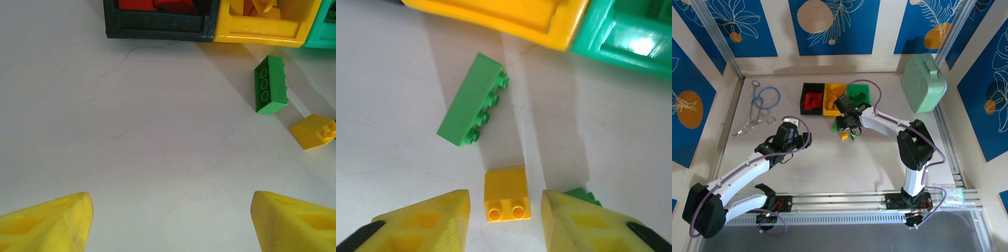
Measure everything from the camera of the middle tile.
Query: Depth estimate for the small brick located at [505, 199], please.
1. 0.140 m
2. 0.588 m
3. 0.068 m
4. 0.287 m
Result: 1
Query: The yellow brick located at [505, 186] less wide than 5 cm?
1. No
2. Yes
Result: 2
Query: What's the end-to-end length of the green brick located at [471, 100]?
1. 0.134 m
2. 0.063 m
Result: 2
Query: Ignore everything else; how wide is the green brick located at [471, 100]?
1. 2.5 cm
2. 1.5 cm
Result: 1
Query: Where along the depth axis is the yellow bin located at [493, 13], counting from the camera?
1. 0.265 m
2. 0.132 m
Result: 2
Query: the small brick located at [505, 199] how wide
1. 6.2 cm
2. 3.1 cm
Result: 2
